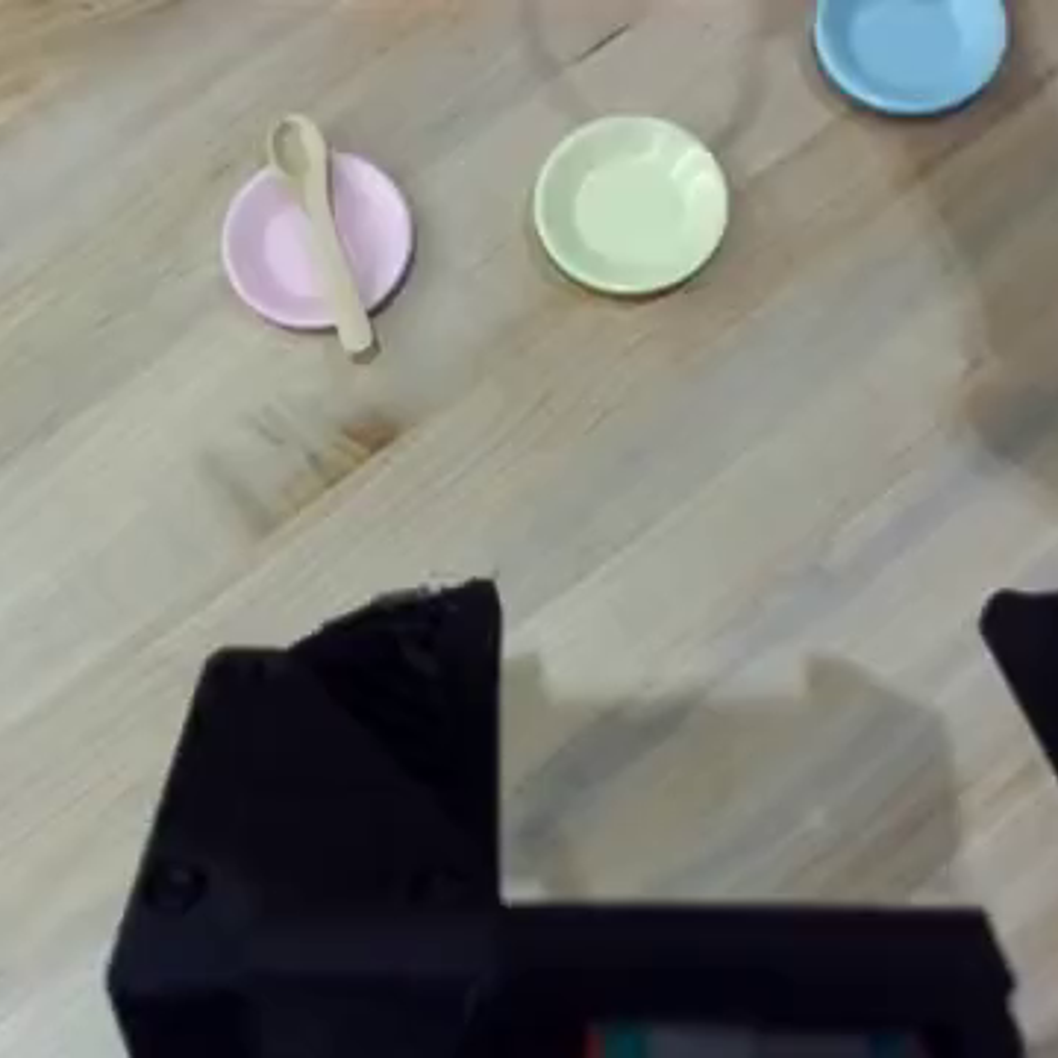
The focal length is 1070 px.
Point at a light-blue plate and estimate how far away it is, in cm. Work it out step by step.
Pixel: (909, 48)
Edges: (818, 58), (1003, 58)
Apparent span = 1003 - 818 = 185 px
Real span ~ 7.6 cm
Distance from the camera = focal length * real span / apparent span = 1070 * 7.6 / 185 = 44.0 cm
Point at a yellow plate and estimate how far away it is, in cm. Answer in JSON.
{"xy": [633, 204], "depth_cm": 44.7}
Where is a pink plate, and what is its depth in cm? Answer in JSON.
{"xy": [271, 263], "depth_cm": 44.9}
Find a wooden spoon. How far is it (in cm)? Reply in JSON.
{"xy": [318, 227], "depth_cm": 44.9}
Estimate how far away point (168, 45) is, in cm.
47.7
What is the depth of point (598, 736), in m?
0.406
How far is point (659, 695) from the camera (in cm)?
40.8
